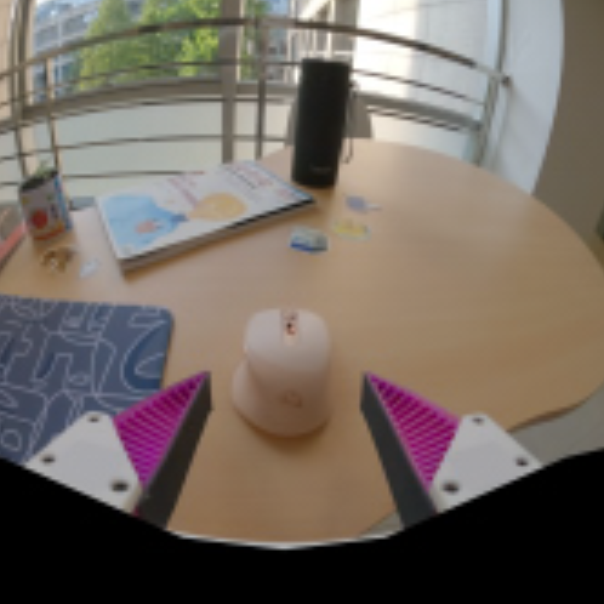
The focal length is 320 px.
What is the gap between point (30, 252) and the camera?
12.01 inches

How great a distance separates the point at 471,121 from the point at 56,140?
260.6cm

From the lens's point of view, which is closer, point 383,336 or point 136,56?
point 383,336

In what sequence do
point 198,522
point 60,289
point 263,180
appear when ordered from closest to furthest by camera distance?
point 198,522, point 60,289, point 263,180

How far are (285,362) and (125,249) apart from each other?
0.775 ft

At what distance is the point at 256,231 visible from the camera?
1.279 feet

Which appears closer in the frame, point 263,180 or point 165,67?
point 263,180

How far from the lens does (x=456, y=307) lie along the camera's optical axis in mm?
324

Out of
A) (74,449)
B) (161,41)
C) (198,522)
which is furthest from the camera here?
(161,41)

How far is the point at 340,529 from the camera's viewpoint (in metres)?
0.162

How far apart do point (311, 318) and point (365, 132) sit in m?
1.232

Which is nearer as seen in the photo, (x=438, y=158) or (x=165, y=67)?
(x=438, y=158)

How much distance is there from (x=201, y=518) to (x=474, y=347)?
279 millimetres

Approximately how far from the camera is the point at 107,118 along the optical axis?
1.326 metres

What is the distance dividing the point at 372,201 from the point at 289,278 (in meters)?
0.242

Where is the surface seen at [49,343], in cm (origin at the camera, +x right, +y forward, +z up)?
(-22.9, 22.1, -4.8)

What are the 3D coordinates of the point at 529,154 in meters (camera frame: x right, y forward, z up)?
(1.234, 1.220, 0.721)

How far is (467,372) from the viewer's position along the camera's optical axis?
0.262 metres

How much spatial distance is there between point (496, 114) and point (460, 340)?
6.231ft

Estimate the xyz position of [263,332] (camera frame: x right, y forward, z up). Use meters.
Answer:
(-0.027, 0.226, -0.022)

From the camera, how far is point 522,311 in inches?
12.95

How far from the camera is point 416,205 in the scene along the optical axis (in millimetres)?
496

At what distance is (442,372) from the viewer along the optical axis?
260mm
